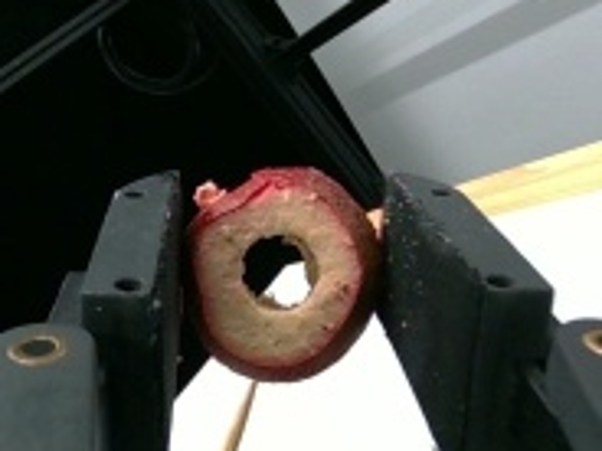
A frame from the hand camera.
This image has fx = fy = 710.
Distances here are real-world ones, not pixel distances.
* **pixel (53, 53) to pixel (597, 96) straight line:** 3.7 ft
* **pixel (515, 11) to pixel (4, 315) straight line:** 4.0 ft
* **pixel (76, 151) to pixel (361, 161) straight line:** 2.1 ft
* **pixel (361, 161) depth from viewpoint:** 5.5 ft
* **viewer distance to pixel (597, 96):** 5.1 ft
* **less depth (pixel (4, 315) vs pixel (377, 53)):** Pixel (4, 315)
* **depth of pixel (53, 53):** 4.6 ft
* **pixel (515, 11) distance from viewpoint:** 5.1 ft
